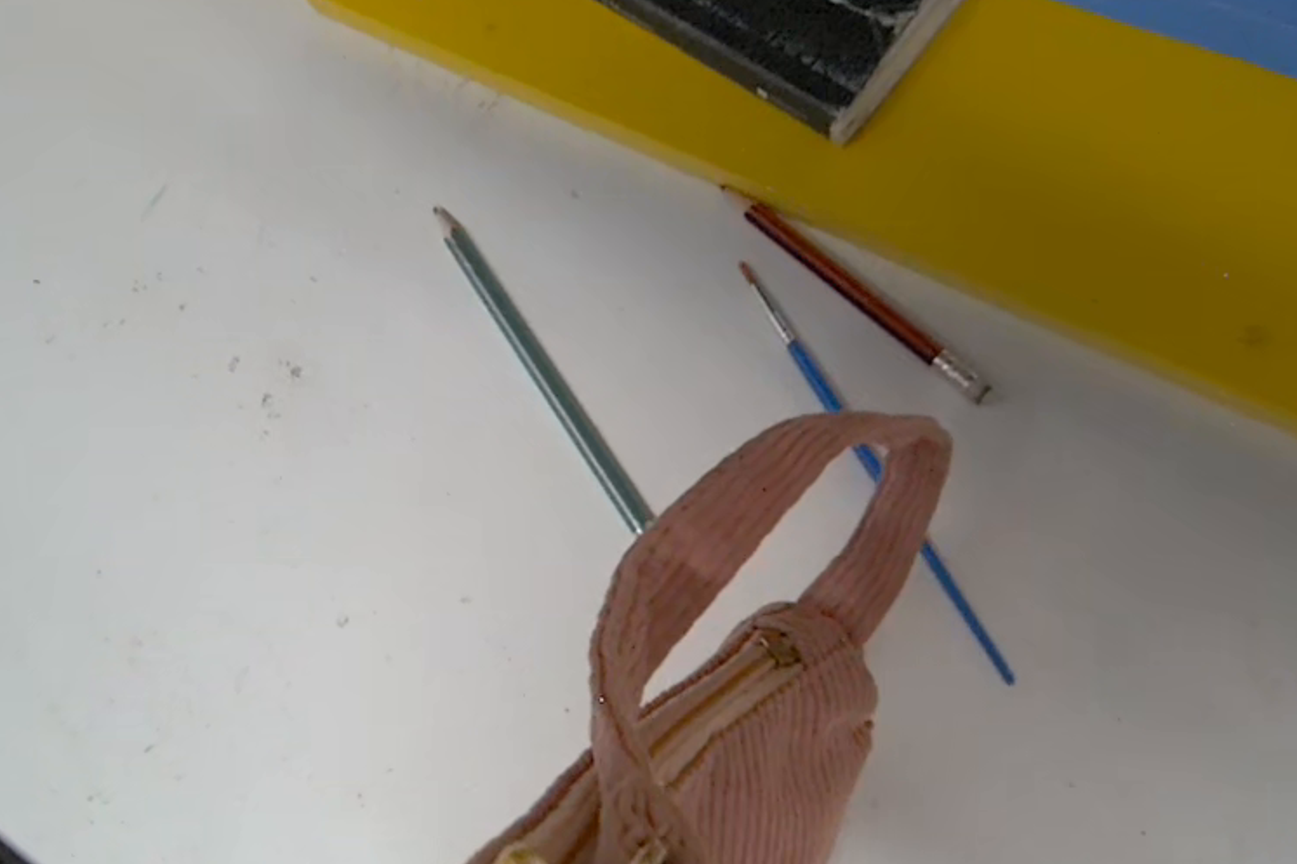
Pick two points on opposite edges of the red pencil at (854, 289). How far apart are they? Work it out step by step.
Actual size: about 10.4 cm
Opposite edges: (746, 204), (986, 395)
Size in pixels = sqrt((986 - 746)^2 + (395 - 204)^2) = 307 px
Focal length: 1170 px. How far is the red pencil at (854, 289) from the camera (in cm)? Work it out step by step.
Distance = focal length * actual size / size in pixels = 1170 * 10.4 / 307 = 39.6 cm
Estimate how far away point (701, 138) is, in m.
0.42
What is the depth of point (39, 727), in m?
0.43
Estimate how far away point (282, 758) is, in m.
0.41
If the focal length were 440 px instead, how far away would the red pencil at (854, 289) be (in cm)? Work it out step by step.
Distance = focal length * actual size / size in pixels = 440 * 10.4 / 307 = 14.9 cm
